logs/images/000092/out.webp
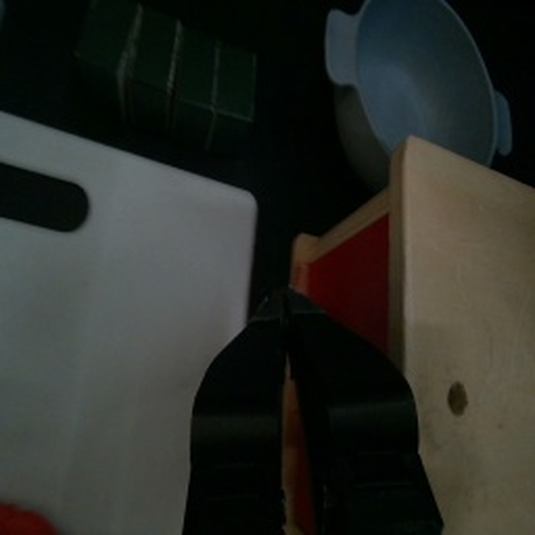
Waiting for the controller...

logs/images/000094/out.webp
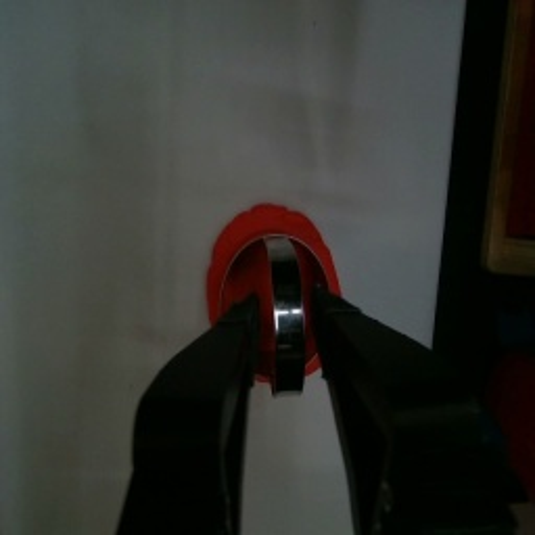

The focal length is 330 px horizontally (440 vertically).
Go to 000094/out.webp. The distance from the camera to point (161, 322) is 21.9 centimeters.
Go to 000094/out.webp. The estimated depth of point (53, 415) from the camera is 21.8 centimeters.
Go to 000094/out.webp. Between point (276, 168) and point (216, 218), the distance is 4.7 centimeters.
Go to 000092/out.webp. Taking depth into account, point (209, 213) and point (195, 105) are 5.5 centimeters apart.
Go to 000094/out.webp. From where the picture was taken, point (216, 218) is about 21.6 centimeters away.
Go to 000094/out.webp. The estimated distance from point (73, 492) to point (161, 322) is 10.8 centimeters.
